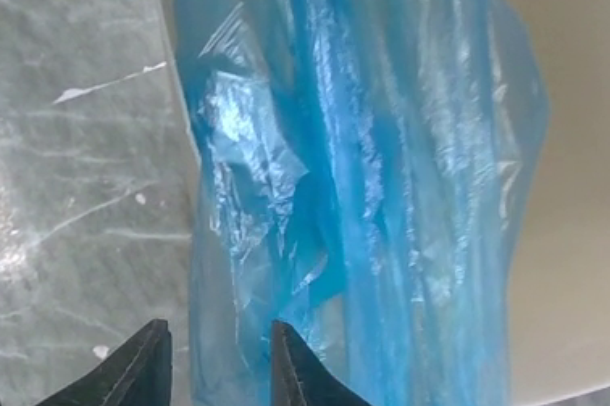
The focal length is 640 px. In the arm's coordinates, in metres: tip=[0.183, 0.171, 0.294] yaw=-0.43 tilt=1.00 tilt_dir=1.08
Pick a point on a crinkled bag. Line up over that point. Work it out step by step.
Crinkled bag: pixel (367, 102)
Where the gripper would land: (215, 334)
Offset right in the image ~ 0.039 m
Offset up in the image ~ 0.062 m
Image right, in the arm's axes = (cos(yaw), sin(yaw)) = (cos(-0.43), sin(-0.43)) = (0.909, -0.417)
Image up, in the arm's axes = (-sin(yaw), cos(yaw)) = (0.417, 0.909)
Move = offset right * image right + offset up * image up = 0.039 * (0.909, -0.417) + 0.062 * (0.417, 0.909) = (0.061, 0.040) m
Target = tip + move = (0.183, 0.171) + (0.061, 0.040) = (0.244, 0.211) m
Distance to move = sqrt(0.061**2 + 0.040**2) = 0.073 m
Lined up already (within 0.02 m)? 0.073 >= 0.02, so no
